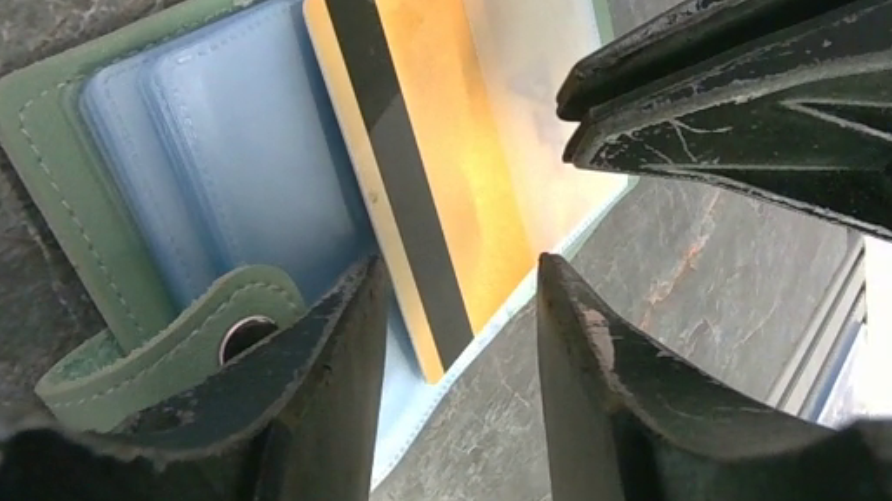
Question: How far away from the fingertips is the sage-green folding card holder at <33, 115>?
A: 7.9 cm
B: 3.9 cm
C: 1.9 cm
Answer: A

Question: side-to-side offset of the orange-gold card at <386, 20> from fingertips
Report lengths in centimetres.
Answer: left: 1.5 cm

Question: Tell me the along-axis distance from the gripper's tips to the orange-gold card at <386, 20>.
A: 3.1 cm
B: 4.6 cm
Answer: B

